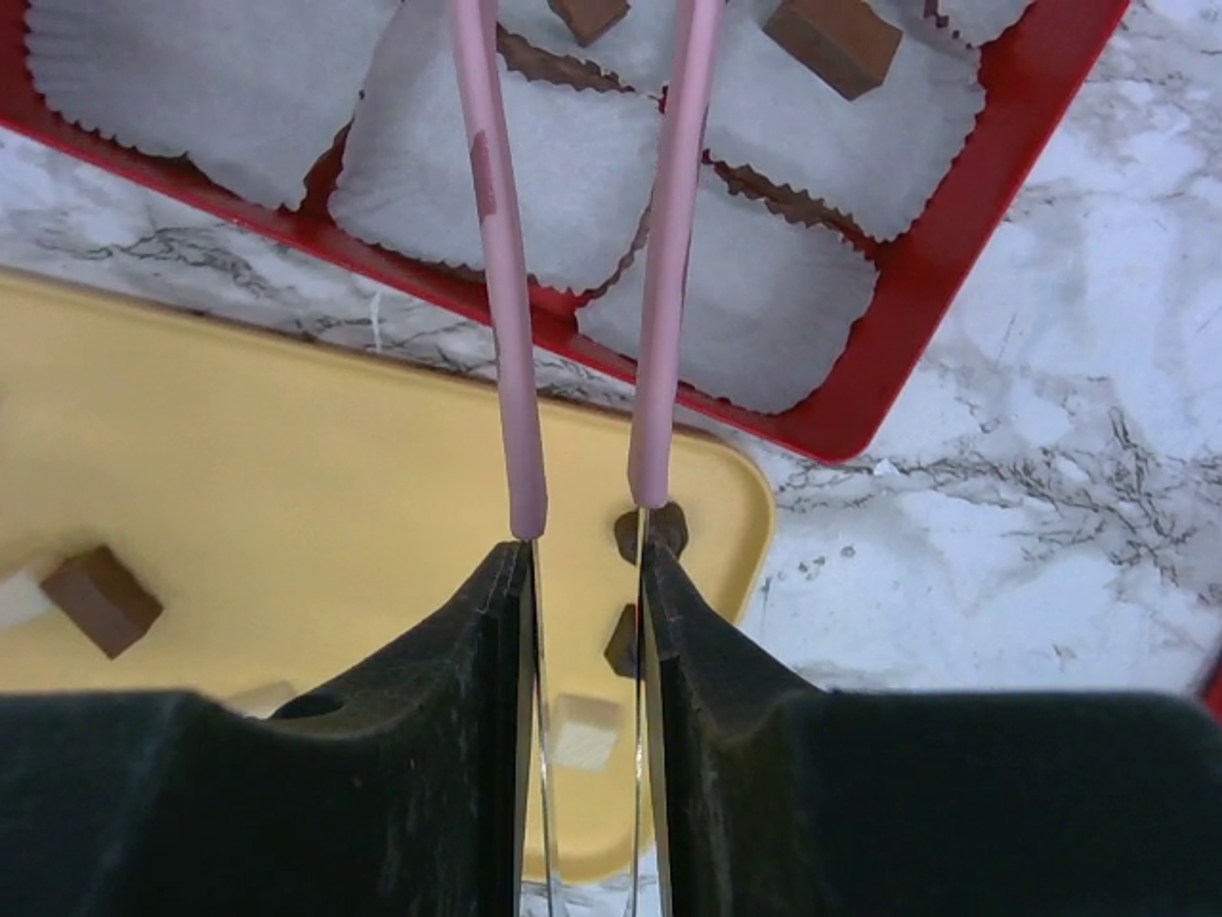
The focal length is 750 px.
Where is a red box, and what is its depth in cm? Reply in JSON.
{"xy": [1033, 71], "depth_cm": 20.3}
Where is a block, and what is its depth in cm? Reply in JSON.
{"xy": [96, 591], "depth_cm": 25.3}
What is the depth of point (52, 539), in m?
0.263
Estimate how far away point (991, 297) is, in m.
0.268
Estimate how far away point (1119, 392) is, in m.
0.288
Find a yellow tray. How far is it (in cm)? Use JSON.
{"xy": [302, 495], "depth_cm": 26.7}
